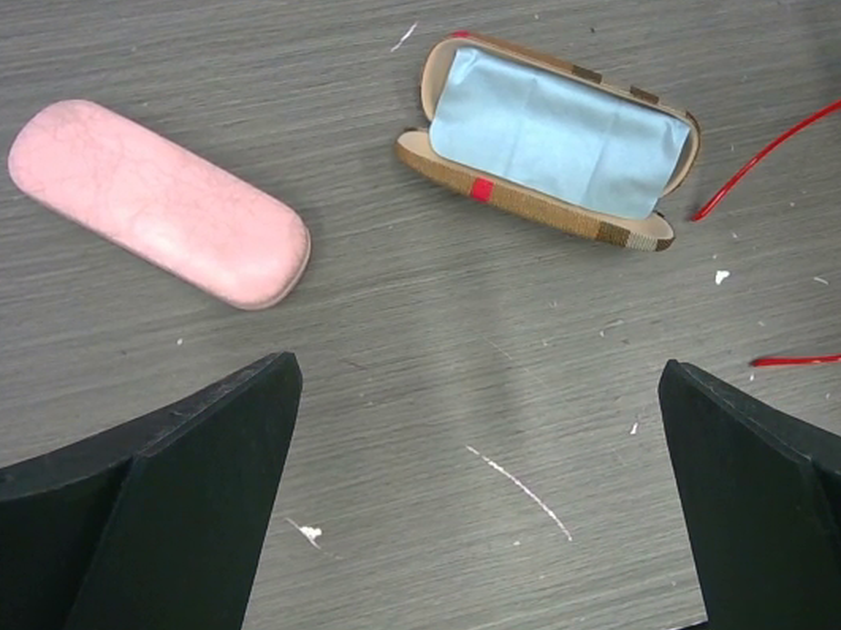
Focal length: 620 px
the brown case at <650, 233> horizontal side vs hand: Right.
required lateral move for the light blue wiping cloth at <526, 125>: Right.
the light blue wiping cloth at <526, 125> offset from the jaw tips along pointing direction: 21.5 cm.
fingertip advance needed to reach the brown case at <650, 233>: 15.1 cm.
